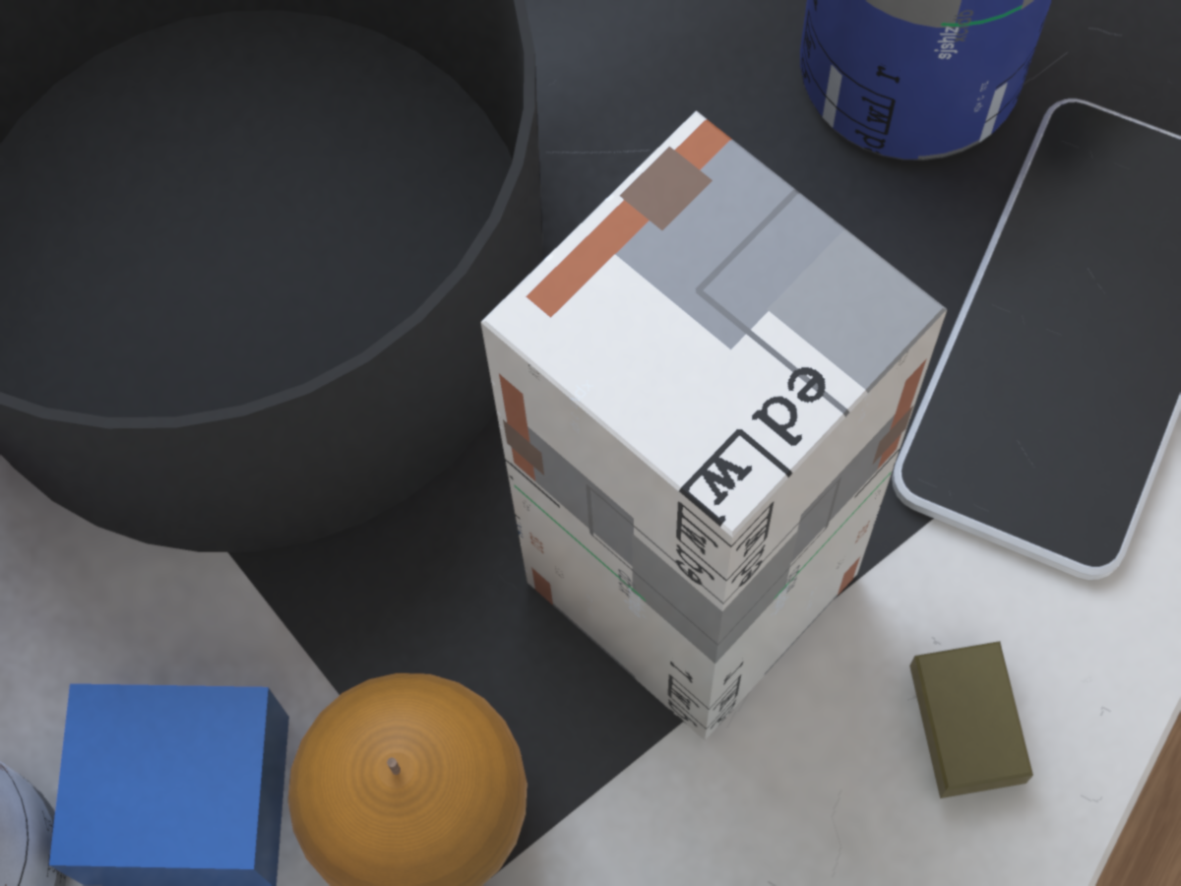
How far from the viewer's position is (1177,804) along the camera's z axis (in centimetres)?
132.7

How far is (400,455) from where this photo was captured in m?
0.603

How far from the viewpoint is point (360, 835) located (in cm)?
54.7

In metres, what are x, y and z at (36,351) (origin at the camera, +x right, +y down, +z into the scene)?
(-0.176, -0.029, 0.655)

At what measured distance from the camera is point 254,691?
58.1cm

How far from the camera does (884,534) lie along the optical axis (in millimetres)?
632

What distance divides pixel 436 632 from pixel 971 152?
0.236m

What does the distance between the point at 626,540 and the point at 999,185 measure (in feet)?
0.792

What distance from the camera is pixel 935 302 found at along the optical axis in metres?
0.443

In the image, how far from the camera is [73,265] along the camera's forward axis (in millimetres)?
665

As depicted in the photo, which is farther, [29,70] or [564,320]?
[29,70]

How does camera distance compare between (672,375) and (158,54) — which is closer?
(672,375)

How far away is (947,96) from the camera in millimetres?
634

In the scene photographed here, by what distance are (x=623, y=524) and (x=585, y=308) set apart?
64 mm

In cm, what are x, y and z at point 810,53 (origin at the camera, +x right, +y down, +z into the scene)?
(7.1, -12.5, 66.1)

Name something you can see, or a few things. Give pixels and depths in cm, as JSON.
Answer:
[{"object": "box", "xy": [704, 416], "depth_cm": 43.5}, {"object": "block", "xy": [170, 786], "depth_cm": 57.2}]

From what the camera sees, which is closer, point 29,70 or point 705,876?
point 705,876

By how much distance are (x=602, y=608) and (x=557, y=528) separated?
0.144 ft
